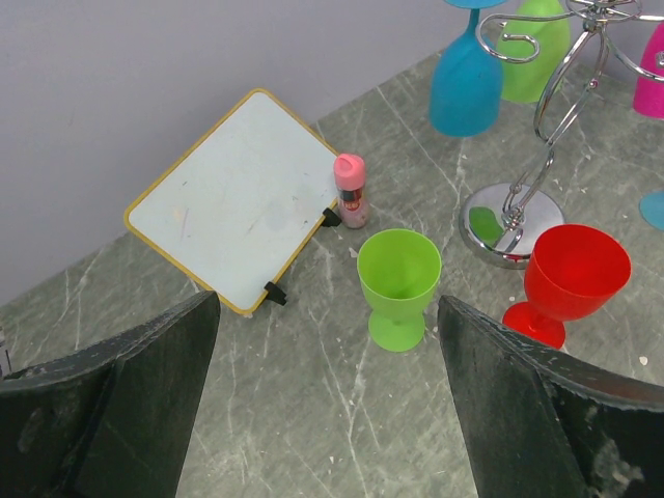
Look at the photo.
The gripper's remaining advance to be level with the small pink bottle at pixel <349, 165> is 13.7 inches.
To bring the tool in line with the small pink bottle at pixel <349, 165>, nudge it right.
